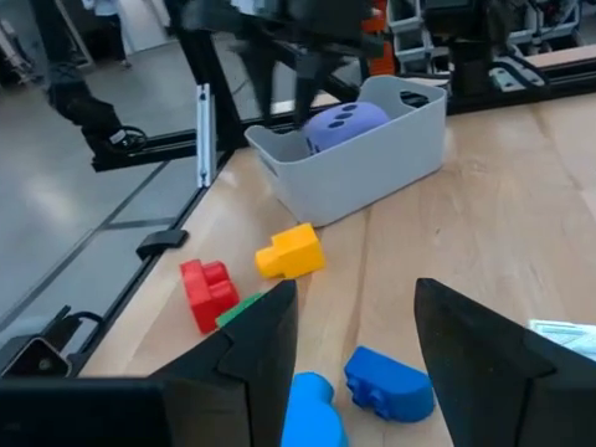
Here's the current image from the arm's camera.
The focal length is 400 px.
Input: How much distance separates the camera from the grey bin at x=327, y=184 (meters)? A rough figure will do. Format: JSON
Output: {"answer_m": 0.38}
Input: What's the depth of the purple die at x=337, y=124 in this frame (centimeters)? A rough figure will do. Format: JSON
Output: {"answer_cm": 40}
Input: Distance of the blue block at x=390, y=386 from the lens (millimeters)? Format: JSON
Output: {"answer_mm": 219}
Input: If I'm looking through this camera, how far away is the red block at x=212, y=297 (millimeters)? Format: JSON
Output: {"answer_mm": 321}
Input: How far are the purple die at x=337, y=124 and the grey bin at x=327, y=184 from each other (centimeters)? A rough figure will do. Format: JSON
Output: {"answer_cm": 7}
